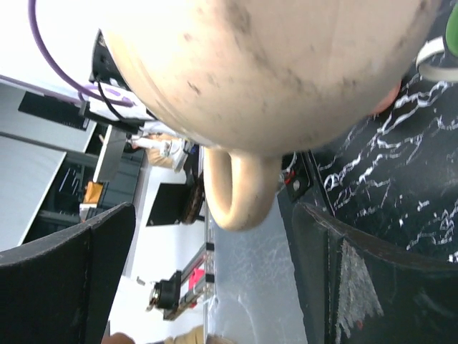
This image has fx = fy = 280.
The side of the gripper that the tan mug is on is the right.
